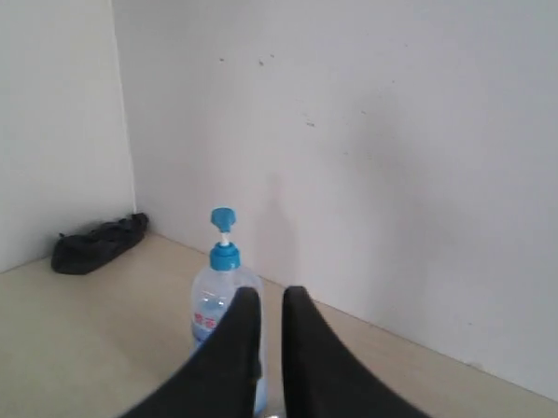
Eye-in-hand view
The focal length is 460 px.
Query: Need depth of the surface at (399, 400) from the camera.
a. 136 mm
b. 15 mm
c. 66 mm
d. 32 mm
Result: c. 66 mm
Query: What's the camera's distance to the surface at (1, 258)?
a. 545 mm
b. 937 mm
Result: b. 937 mm
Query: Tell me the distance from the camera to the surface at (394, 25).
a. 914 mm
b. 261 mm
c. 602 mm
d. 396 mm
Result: c. 602 mm
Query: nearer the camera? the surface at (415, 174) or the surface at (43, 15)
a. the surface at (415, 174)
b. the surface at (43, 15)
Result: a. the surface at (415, 174)
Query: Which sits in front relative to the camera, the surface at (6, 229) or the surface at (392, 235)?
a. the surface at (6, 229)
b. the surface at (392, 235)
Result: b. the surface at (392, 235)
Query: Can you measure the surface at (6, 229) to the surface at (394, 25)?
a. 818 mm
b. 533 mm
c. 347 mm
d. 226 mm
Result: a. 818 mm
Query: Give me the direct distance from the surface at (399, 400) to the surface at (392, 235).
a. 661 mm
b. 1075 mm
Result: a. 661 mm
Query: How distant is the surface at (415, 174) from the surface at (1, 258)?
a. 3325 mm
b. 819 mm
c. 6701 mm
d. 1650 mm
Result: b. 819 mm
